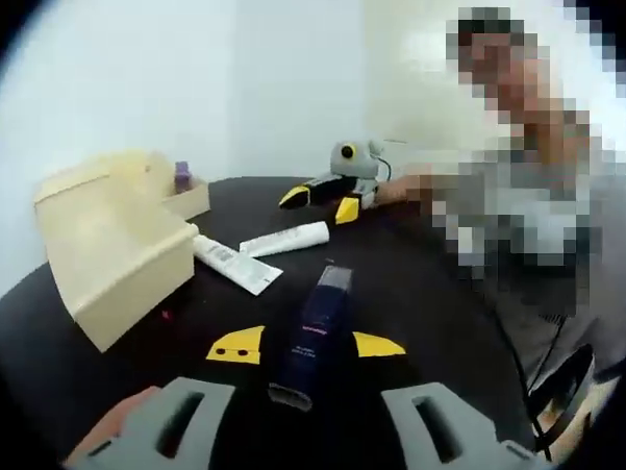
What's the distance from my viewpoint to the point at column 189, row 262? The range from the camera to the point at column 189, row 262 is 7 inches.
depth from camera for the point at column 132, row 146 From where the picture was taken, the point at column 132, row 146 is about 15 inches away.
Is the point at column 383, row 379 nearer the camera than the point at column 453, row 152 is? yes
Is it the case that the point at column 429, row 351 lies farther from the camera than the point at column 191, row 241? no
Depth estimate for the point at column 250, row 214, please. The camera sees the point at column 250, row 214 at a depth of 16 inches.
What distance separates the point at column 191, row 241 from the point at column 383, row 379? The vector from the point at column 191, row 241 to the point at column 383, row 379 has a length of 7 inches.
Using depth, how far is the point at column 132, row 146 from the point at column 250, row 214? In the real scene, the point at column 132, row 146 and the point at column 250, row 214 are separated by 15 inches, point to point.
